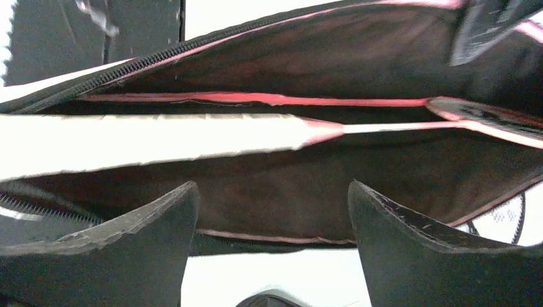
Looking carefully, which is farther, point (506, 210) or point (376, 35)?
point (506, 210)

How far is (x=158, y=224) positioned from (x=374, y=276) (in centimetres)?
8.5

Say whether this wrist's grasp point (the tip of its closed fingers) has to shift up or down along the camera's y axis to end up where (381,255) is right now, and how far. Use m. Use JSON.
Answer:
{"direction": "down", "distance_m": 0.020}

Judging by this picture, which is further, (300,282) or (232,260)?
(300,282)

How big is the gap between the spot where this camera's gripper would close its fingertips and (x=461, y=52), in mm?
172

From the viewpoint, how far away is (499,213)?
1.601ft

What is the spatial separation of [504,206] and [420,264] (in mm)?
578

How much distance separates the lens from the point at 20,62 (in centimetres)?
19.8

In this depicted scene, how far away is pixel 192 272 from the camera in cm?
23.4

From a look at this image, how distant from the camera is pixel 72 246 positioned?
2.59 inches

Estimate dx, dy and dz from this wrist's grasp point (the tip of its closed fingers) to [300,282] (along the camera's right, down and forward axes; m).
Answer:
(0.028, 0.114, 0.132)

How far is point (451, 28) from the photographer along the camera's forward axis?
0.189 meters

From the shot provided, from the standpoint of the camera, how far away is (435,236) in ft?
0.244

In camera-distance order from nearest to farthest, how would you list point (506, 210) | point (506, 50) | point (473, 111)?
point (506, 50) → point (473, 111) → point (506, 210)

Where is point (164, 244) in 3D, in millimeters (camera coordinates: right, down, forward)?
(-41, 34, 103)

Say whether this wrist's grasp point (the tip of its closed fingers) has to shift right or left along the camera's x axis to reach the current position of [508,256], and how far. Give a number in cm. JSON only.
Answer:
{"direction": "right", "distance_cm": 4.1}

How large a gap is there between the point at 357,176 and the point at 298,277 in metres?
0.122

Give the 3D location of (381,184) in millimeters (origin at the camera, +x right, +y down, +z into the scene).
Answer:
(99, 28, 252)

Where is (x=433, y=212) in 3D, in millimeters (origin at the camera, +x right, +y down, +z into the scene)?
(143, 53, 246)

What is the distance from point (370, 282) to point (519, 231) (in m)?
0.589

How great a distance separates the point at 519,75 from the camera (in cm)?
22.9

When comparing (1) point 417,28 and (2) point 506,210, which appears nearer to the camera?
(1) point 417,28

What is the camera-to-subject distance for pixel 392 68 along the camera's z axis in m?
0.219

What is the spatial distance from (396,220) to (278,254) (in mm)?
204

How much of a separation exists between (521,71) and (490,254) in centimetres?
25.6

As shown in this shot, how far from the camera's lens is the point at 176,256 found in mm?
114

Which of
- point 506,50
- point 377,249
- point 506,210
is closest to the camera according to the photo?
point 377,249
